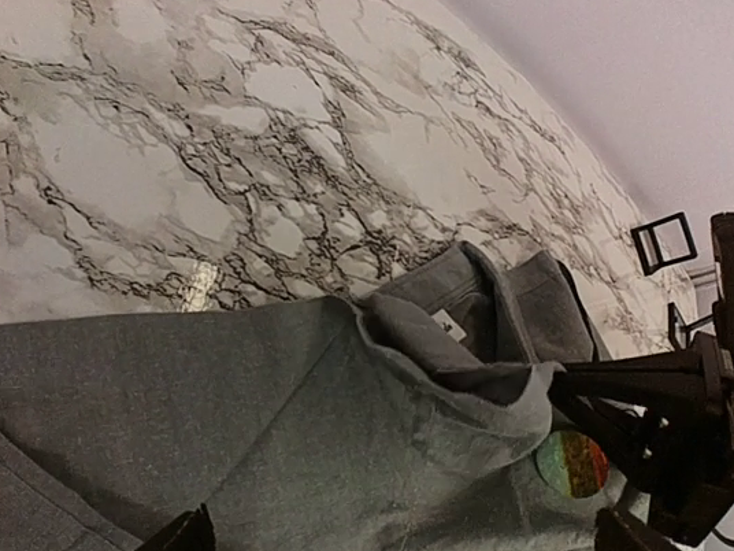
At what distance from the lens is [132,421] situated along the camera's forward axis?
0.163 meters

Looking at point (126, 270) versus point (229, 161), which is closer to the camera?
point (126, 270)

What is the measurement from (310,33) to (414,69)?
10.0 cm

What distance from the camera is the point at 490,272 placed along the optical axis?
0.995 feet

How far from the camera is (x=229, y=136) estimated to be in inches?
9.18

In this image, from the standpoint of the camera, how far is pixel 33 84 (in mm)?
172

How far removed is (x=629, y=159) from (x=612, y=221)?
0.452ft

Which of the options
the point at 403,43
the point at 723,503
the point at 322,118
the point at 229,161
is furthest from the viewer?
the point at 403,43

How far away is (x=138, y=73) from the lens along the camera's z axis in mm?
209

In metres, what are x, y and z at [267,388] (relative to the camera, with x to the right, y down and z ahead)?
(-0.046, 0.051, 0.204)

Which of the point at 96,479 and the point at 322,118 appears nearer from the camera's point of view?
the point at 96,479

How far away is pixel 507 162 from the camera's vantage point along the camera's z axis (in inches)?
15.71

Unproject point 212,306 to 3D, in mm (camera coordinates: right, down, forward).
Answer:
(-70, 13, 203)

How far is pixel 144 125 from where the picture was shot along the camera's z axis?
0.670 ft

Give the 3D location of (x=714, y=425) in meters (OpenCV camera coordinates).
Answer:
(0.148, 0.063, 0.151)

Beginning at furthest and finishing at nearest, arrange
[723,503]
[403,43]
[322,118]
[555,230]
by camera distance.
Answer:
1. [555,230]
2. [403,43]
3. [322,118]
4. [723,503]

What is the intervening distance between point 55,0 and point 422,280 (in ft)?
0.903

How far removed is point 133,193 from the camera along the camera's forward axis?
0.193 m

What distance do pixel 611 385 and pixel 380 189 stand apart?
17.8 centimetres

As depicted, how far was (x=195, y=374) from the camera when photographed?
0.611 ft

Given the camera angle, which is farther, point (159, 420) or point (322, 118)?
point (322, 118)

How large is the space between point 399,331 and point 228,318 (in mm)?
84

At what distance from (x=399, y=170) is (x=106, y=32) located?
0.668 feet
